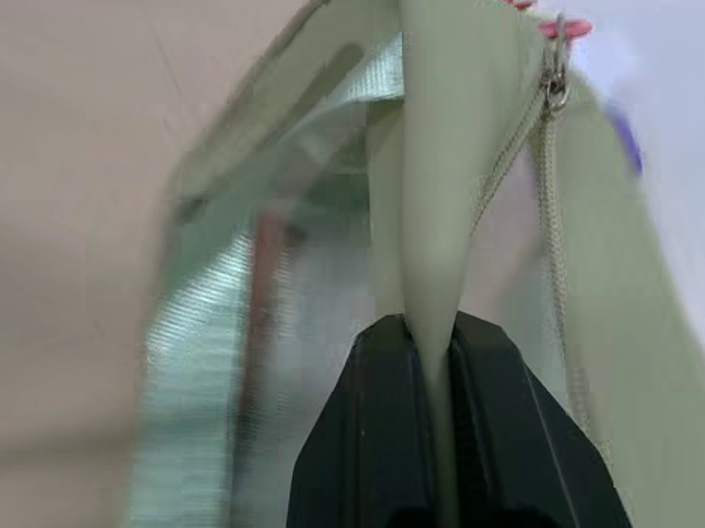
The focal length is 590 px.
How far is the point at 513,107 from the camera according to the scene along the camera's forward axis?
120mm

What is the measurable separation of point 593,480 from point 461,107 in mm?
65

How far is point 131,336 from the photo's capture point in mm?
227

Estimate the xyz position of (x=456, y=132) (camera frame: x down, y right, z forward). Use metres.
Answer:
(-0.022, 0.018, 0.100)

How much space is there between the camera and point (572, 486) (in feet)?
0.199

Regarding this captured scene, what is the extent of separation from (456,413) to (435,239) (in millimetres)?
27

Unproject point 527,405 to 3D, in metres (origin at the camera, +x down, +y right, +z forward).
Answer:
(0.017, 0.020, 0.068)

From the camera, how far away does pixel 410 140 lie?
97 mm

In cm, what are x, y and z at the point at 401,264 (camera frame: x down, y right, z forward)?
(0.0, 0.7, 9.0)

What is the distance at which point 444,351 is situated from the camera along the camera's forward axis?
0.080 m

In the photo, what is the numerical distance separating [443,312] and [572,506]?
0.031 metres

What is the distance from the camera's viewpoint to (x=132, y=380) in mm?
220

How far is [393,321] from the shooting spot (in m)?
0.085

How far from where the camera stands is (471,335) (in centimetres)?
7.9

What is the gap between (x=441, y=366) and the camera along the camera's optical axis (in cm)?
7.8
